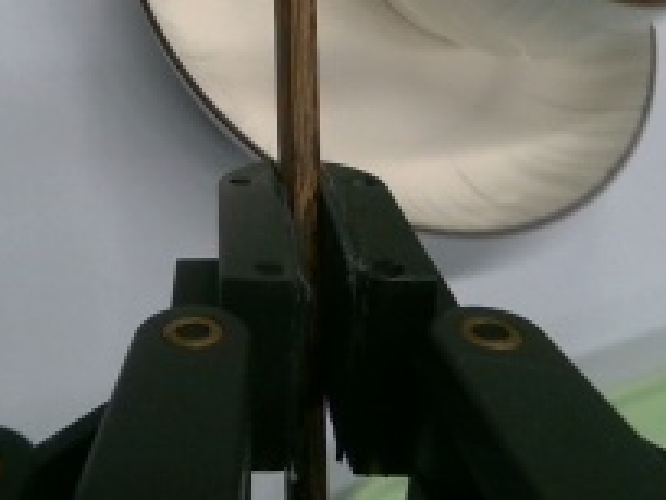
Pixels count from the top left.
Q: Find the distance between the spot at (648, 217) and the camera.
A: Approx. 27.7 cm.
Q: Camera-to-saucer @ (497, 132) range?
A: Approx. 24.6 cm.
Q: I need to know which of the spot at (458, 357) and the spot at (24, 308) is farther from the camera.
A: The spot at (24, 308).
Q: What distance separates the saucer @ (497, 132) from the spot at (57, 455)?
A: Approx. 20.8 cm.
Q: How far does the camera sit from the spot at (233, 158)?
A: Approx. 20.8 cm.
